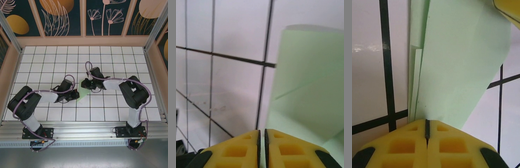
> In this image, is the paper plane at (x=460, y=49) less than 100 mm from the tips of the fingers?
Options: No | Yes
Yes
